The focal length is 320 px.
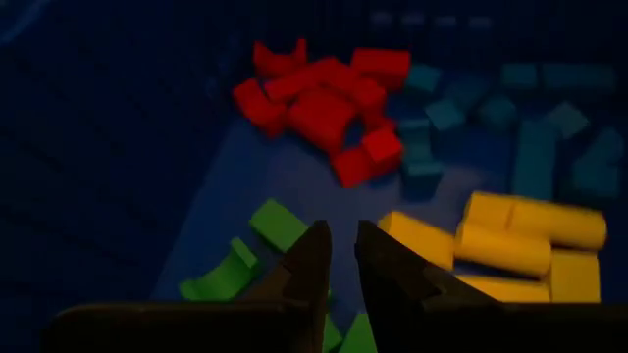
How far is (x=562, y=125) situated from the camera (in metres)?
0.287

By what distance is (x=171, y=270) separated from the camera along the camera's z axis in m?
0.283

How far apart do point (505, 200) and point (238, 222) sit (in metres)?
0.233

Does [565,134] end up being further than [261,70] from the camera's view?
No

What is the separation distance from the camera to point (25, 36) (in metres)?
0.154

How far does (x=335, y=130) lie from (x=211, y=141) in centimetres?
12.7

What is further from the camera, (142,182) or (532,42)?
(532,42)

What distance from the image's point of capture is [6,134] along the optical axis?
15.3 centimetres

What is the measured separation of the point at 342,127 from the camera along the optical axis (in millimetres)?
317

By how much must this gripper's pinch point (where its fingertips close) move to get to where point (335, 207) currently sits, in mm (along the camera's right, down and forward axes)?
(8, 7, 188)

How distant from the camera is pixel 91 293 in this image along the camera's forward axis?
21.4 cm

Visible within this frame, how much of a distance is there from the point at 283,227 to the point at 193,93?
14.6cm

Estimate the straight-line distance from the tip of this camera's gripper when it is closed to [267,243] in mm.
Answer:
179

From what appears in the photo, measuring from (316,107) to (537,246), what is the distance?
0.745 feet

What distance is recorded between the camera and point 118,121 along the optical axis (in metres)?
0.213

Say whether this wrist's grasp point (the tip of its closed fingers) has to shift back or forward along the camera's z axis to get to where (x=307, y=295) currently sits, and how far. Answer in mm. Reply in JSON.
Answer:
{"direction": "back", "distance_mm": 51}

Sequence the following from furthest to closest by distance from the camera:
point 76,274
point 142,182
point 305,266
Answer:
1. point 142,182
2. point 76,274
3. point 305,266

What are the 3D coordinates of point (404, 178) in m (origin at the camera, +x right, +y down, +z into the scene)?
(0.083, 0.000, 0.296)

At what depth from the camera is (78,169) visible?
19.1 cm

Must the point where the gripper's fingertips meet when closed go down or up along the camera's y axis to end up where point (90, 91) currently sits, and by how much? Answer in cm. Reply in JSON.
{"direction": "up", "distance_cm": 7.2}

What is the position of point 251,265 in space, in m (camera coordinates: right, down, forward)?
(-0.051, 0.068, 0.250)

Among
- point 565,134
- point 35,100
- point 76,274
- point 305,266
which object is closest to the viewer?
point 305,266

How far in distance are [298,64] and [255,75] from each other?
0.054m

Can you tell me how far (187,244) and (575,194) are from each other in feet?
1.107

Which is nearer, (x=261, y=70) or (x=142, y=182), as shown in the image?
(x=142, y=182)

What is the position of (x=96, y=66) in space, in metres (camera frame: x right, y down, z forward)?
(-0.134, -0.069, 0.192)

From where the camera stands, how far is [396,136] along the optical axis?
1.039ft
